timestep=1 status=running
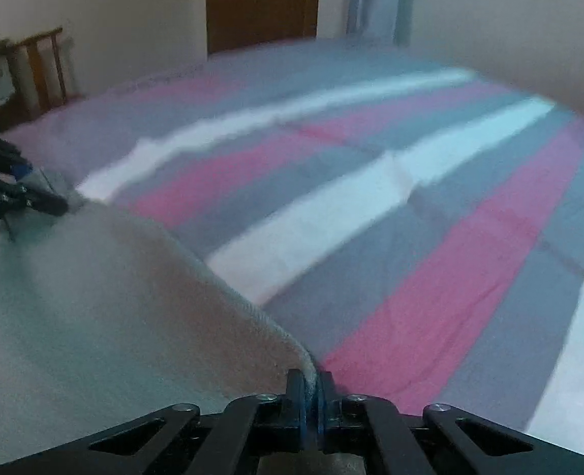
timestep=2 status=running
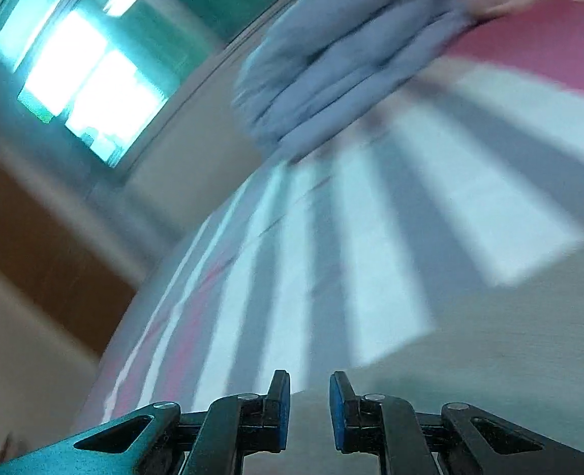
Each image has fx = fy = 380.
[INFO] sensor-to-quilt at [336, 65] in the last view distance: 669mm
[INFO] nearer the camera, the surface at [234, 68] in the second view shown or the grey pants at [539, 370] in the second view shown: the grey pants at [539, 370] in the second view shown
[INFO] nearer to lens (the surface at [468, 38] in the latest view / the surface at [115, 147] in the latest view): the surface at [468, 38] in the latest view
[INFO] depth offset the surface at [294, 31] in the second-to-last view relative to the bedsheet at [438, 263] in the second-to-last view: 1295mm
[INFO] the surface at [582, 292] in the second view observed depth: 123mm
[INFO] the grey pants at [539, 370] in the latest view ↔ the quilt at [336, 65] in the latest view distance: 672mm
